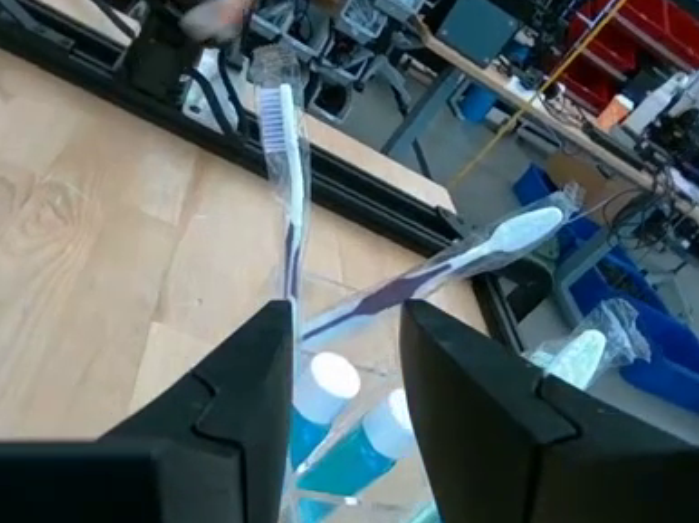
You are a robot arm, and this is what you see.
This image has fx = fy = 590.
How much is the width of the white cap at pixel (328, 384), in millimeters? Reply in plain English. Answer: The width across the white cap at pixel (328, 384) works out to 29 mm.
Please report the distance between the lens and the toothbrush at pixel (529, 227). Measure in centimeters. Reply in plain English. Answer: The distance from the camera to the toothbrush at pixel (529, 227) is 26.5 cm.
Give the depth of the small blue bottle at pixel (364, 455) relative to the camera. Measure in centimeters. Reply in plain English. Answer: The small blue bottle at pixel (364, 455) appears at a camera distance of 25.2 cm.
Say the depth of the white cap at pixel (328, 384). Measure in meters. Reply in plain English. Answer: Looking through the camera, the white cap at pixel (328, 384) is about 0.232 m away.
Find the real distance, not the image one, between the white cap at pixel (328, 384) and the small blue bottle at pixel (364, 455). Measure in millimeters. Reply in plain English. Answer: distance from the white cap at pixel (328, 384) to the small blue bottle at pixel (364, 455) is roughly 45 mm
